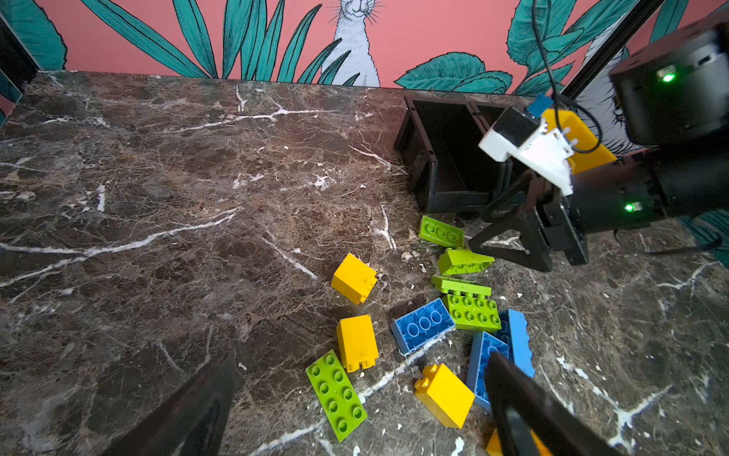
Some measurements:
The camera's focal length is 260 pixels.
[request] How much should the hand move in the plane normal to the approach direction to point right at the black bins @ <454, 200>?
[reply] It's 14.5 cm right and 5.4 cm down in the gripper's frame.
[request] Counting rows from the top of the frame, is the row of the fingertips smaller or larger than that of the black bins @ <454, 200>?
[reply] The row number is larger for the fingertips.
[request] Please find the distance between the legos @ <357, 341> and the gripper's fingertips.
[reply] Around 16.5 cm, I'd say.
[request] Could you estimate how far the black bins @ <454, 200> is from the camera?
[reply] Estimated at 37.0 cm.
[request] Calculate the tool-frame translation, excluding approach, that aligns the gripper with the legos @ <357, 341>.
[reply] To center the legos @ <357, 341> on the tool axis, the gripper moves 0.2 cm right and 12.2 cm down.
